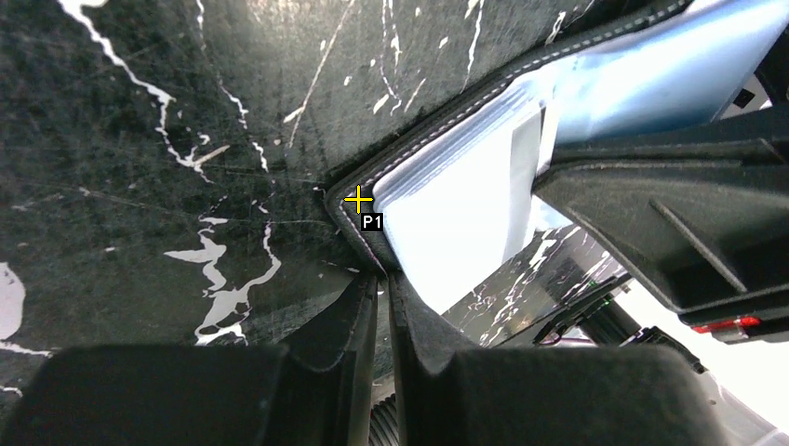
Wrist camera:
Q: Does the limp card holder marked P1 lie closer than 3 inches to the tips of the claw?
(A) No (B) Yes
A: B
